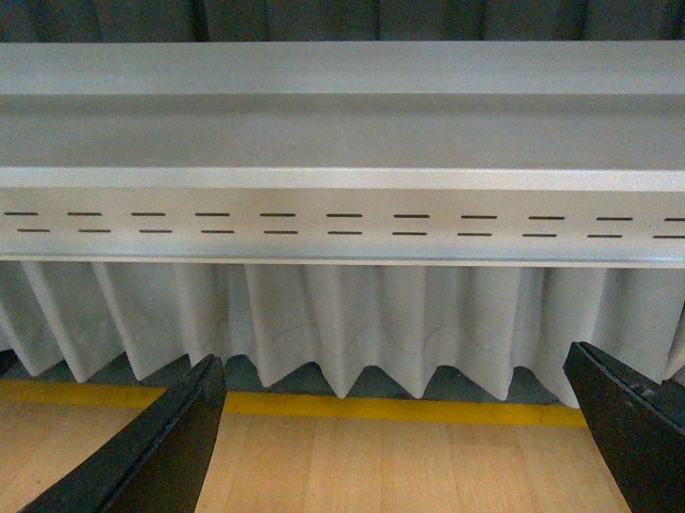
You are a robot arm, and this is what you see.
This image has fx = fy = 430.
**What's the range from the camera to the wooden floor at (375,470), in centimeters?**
71.3

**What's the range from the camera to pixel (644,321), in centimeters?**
71.6

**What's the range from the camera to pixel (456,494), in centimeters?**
67.6

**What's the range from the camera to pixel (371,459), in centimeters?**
73.0

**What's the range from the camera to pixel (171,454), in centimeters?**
7.4

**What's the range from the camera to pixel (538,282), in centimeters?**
76.1

